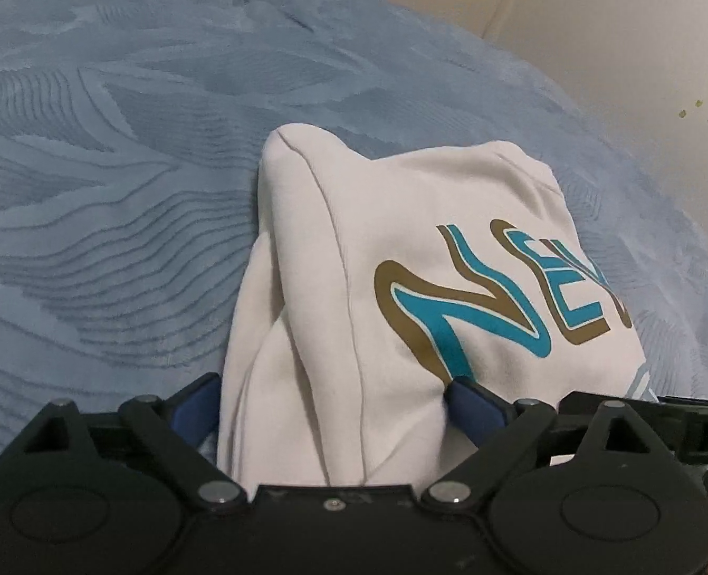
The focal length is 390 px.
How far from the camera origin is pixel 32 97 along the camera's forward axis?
19.9 centimetres

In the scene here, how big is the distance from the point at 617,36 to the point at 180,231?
2.166 m

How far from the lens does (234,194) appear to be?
0.206 m

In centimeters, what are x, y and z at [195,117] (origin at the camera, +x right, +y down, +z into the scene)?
(-11.1, -12.0, 24.5)

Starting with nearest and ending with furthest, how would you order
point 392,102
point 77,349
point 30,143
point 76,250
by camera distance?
point 77,349
point 76,250
point 30,143
point 392,102

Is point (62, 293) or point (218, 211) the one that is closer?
point (62, 293)

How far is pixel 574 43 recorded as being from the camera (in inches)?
62.19

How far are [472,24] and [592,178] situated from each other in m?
2.325

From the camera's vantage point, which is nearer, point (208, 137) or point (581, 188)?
point (208, 137)

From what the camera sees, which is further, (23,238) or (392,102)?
(392,102)

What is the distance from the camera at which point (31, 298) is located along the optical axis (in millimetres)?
125

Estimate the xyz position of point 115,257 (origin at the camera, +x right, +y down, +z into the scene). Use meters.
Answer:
(-0.108, -0.014, 0.155)

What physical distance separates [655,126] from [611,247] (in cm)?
145.5

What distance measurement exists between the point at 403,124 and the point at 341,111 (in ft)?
0.203

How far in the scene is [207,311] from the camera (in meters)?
0.154

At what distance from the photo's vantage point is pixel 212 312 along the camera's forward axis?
0.508ft

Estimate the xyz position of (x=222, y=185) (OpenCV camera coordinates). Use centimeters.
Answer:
(-7.3, -5.7, 20.8)

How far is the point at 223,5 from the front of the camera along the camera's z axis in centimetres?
45.2

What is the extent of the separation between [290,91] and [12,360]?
0.968 ft

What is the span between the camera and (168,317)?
147mm

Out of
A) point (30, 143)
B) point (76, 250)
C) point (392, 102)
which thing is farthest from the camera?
point (392, 102)

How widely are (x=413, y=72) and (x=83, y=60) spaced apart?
0.405 m

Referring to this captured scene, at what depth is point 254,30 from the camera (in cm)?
40.4
